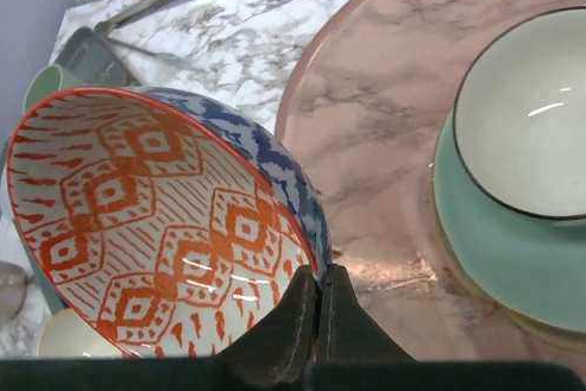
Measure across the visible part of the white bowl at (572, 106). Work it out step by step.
Physical span ≈ 10.5 cm
Opposite edges: (574, 8), (574, 219)
Span in pixels = 219 − 8 = 211 px
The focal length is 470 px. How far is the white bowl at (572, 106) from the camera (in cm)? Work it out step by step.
Distance from the camera = focal length × physical span / span in pixels = 470 × 10.5 / 211 = 23.4 cm
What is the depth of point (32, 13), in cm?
83.8
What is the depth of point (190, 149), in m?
0.168
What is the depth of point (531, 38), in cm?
24.8
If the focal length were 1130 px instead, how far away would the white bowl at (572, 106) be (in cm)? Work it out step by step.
Distance from the camera = focal length × physical span / span in pixels = 1130 × 10.5 / 211 = 56.2 cm
